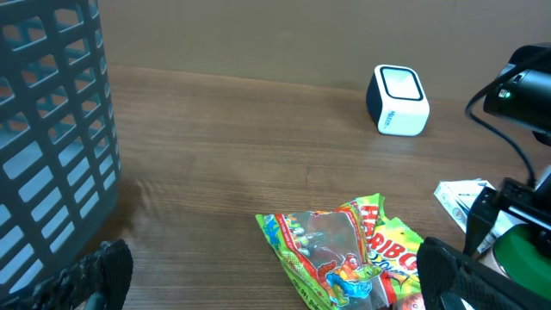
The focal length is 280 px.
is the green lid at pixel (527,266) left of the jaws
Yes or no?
no
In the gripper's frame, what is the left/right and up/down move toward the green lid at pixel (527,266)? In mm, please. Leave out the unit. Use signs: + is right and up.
216, -118
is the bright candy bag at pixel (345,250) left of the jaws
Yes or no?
no
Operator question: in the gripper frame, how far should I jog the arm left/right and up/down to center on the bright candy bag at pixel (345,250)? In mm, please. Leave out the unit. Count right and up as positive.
67, -128
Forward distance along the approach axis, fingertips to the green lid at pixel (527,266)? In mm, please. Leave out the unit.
102
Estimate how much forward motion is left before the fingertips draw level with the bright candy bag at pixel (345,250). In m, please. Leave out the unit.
0.131
